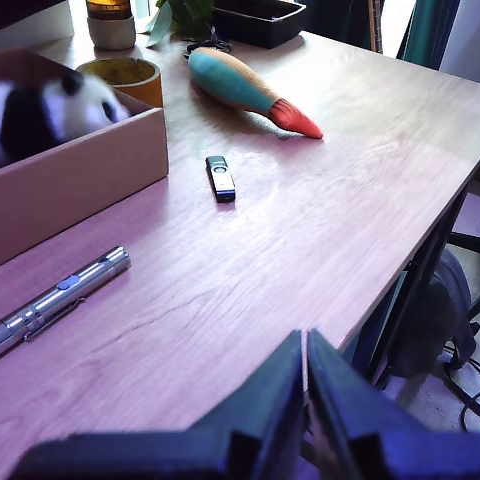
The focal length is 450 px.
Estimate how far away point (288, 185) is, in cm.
44.1
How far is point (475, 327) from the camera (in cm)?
128.6
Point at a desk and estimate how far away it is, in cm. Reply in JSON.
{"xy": [302, 221], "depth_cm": 40.0}
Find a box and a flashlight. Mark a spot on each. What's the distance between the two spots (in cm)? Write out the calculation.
Box: pixel (61, 185), depth ≈ 33.7 cm
Flashlight: pixel (49, 304), depth ≈ 28.8 cm
Offset in the image plane ≈ 8.4 cm
Depth offset = 33.7 - 28.8 = 4.9 cm
Total distance = √(offset in the image plane² + depth offset²) = √(8.4² + 4.9²) = 9.7 cm
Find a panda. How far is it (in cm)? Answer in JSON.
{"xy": [43, 115], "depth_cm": 36.5}
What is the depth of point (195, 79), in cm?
56.3
